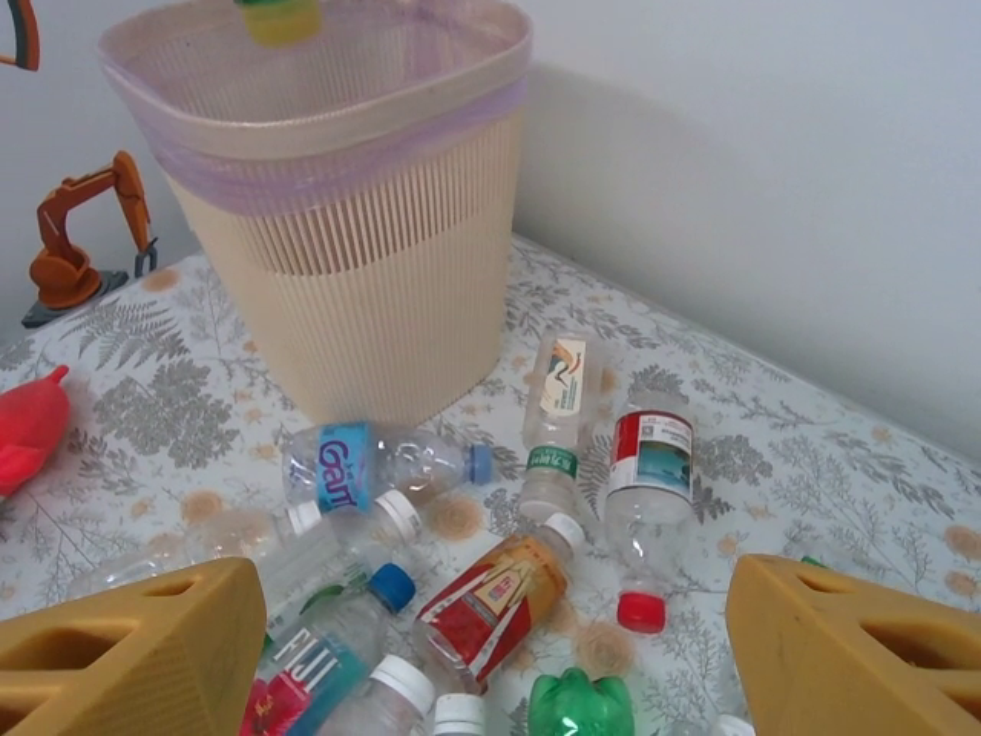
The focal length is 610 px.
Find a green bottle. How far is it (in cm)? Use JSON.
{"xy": [567, 706], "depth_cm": 34.3}
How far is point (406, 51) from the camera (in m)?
0.518
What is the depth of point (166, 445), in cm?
53.4
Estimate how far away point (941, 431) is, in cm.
56.6
